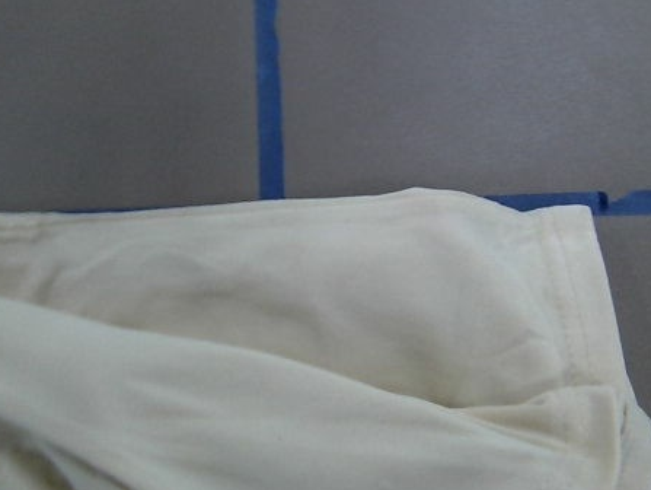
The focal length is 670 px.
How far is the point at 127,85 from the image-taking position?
285 mm

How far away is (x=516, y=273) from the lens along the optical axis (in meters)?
0.237

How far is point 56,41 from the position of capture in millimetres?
293

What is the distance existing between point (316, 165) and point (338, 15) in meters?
0.069

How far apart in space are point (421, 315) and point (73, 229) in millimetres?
133

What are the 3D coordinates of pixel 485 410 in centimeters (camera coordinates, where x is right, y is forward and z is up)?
(5.3, 22.1, -5.5)

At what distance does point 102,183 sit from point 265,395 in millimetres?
118

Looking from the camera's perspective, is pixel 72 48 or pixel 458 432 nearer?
pixel 458 432

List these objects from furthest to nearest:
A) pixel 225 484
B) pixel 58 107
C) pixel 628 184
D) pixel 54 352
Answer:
1. pixel 58 107
2. pixel 628 184
3. pixel 54 352
4. pixel 225 484

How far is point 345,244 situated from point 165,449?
93 mm

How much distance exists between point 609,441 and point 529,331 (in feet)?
0.140

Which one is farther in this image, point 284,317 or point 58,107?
point 58,107

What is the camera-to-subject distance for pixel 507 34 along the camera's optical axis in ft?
0.932

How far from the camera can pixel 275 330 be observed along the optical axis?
0.240 meters

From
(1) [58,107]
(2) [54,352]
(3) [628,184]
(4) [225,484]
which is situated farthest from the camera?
(1) [58,107]

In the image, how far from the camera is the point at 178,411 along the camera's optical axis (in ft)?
0.685

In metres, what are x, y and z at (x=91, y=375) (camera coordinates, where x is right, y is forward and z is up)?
(-0.076, 0.218, -0.042)

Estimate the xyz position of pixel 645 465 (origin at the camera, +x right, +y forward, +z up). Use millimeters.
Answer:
(105, 216, -72)

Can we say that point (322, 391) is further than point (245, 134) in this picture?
No

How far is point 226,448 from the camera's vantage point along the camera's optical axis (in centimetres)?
20.2

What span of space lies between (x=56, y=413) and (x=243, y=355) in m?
0.061

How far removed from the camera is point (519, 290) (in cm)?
23.4

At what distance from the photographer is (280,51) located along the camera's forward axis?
287 millimetres
